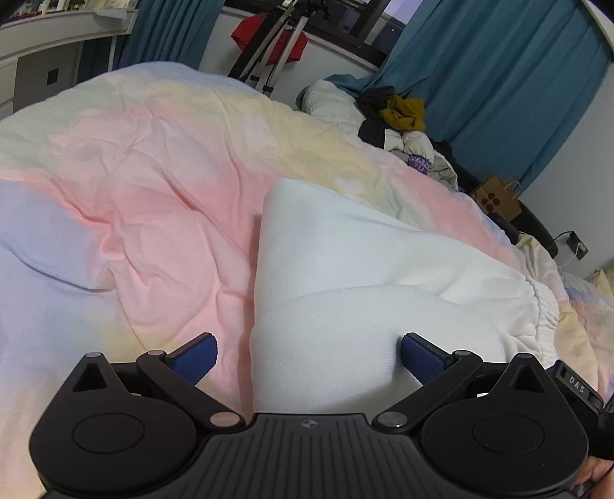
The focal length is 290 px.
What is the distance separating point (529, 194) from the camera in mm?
1580

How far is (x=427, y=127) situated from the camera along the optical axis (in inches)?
59.11

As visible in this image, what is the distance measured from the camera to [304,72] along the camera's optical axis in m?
1.411

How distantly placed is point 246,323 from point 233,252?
0.226 ft

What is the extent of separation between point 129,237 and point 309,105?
117.3 cm

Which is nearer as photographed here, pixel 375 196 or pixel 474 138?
pixel 375 196

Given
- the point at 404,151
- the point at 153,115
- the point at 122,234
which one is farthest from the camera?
the point at 404,151

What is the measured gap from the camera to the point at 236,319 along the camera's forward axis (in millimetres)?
220

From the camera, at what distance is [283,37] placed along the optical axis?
3.576 ft

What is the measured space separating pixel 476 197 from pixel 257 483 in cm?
186.5

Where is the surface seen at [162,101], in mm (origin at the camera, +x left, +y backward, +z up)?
(226, -351, 261)

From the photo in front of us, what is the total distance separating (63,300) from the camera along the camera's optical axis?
14.9 cm

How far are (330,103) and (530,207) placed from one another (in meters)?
1.574

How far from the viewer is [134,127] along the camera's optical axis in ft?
0.957

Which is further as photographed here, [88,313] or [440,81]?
[440,81]

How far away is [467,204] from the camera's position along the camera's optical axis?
0.698 metres

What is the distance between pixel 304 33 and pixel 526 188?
71.98 inches

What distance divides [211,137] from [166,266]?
23.3cm

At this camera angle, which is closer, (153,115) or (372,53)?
(153,115)

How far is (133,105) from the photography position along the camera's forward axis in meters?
0.317

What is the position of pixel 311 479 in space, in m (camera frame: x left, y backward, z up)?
(-0.001, -0.045, -0.041)

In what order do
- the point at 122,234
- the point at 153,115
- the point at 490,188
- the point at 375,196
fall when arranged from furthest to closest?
1. the point at 490,188
2. the point at 375,196
3. the point at 153,115
4. the point at 122,234

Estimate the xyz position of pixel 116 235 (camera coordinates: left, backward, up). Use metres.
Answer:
(0.164, -0.206, 0.029)
